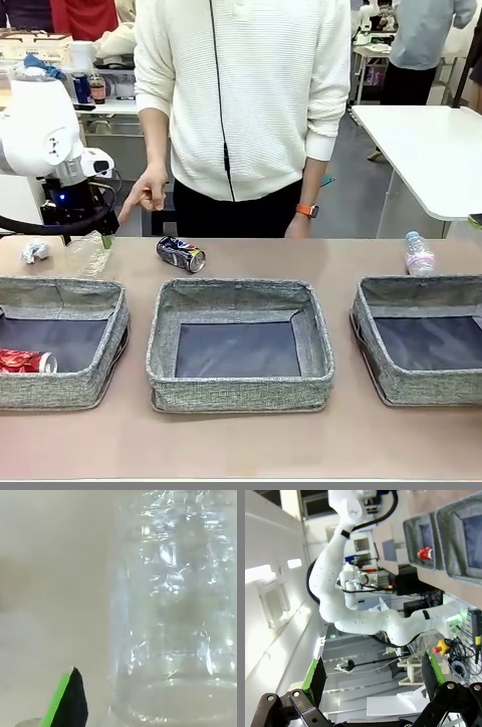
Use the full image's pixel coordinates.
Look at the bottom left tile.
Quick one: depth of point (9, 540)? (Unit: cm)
19.5 centimeters.
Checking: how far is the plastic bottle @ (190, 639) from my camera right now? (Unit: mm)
194 millimeters.
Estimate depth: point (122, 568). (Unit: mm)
190 millimeters.
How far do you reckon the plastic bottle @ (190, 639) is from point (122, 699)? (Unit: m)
0.058 meters.
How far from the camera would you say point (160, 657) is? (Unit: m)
0.201 meters.
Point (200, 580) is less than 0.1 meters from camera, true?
Nope.
